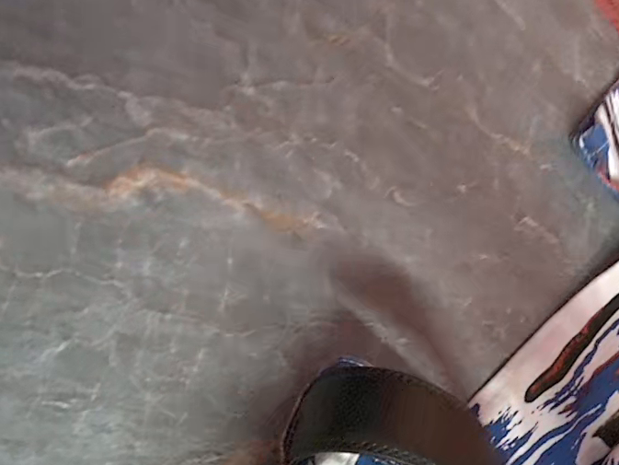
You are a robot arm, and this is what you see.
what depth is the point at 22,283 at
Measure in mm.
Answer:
255
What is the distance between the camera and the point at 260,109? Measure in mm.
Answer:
306
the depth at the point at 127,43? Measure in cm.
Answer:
28.6
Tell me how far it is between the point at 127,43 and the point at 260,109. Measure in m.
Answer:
0.054
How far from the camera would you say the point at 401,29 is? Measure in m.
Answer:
0.347
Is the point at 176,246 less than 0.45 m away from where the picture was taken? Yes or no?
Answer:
Yes
